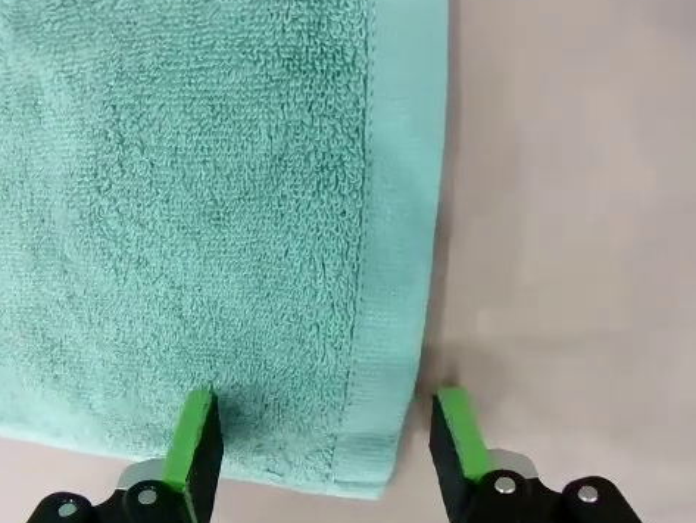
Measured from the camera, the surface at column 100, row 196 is 133 millimetres away.
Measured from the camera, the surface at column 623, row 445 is 153 millimetres away.
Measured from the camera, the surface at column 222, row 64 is 119 millimetres away.
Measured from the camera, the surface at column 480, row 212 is 129 millimetres away.
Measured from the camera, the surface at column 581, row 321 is 138 millimetres away.
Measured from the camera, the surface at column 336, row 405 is 151 millimetres away.
